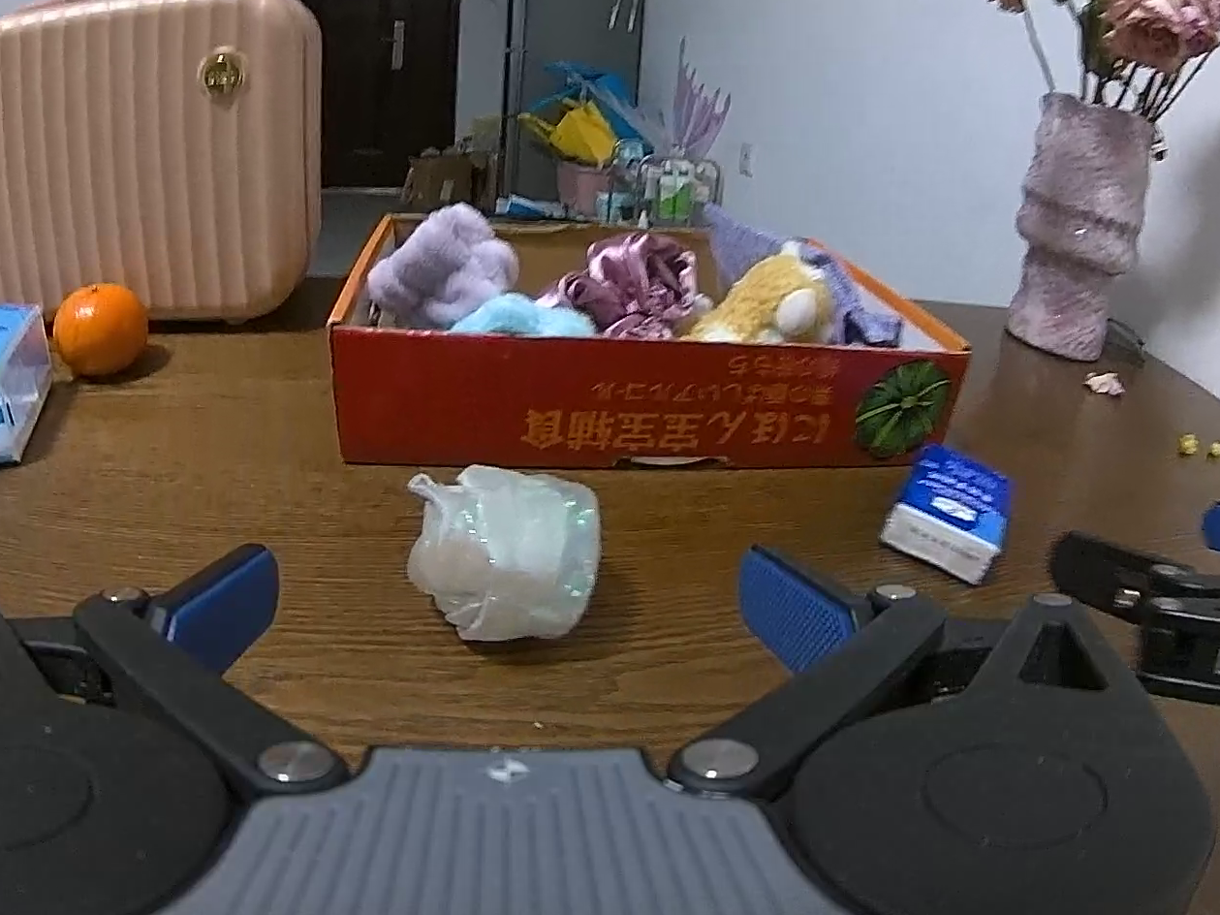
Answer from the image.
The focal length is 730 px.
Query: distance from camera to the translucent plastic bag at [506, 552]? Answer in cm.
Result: Estimated at 20.9 cm.
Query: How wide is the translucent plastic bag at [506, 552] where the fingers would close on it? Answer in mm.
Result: 58 mm wide.
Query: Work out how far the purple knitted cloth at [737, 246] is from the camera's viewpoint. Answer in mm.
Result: 398 mm from the camera.
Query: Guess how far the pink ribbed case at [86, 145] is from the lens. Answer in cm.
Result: It's about 40.2 cm away.
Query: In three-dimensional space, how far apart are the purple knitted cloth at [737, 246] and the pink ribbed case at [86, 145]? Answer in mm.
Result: That's roughly 416 mm.
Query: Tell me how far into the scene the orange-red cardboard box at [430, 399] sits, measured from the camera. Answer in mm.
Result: 321 mm from the camera.
